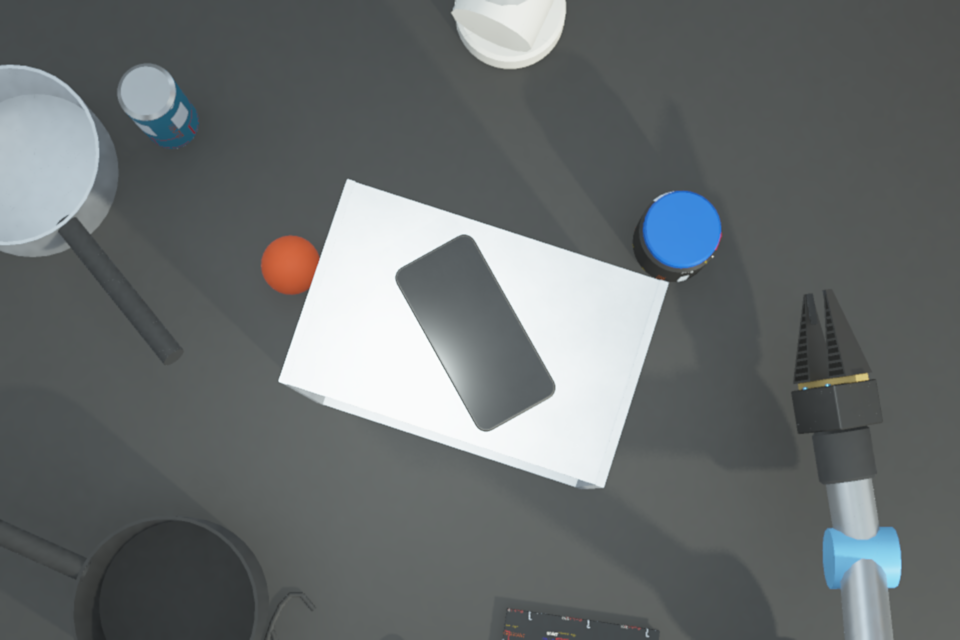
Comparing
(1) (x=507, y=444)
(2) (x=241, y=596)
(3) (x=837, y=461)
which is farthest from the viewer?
(2) (x=241, y=596)

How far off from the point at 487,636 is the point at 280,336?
35.2cm

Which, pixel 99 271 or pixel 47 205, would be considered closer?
pixel 99 271

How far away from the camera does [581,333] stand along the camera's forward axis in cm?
133.1

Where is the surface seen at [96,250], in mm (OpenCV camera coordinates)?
(-353, -64, 1545)

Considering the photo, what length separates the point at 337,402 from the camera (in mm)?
1624

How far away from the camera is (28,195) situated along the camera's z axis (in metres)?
1.648

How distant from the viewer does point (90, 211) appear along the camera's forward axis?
62.72 inches

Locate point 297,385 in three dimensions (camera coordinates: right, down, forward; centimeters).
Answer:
(-14.4, 5.2, 132.7)

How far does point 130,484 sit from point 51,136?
0.351 m

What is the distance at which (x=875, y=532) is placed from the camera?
1499 millimetres

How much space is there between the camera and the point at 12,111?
1657 mm

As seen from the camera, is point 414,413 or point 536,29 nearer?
point 414,413

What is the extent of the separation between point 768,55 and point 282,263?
0.522 metres

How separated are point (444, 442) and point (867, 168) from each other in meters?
0.495

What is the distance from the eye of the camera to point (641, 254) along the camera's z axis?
1.593 m

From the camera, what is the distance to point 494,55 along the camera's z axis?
1.631 meters
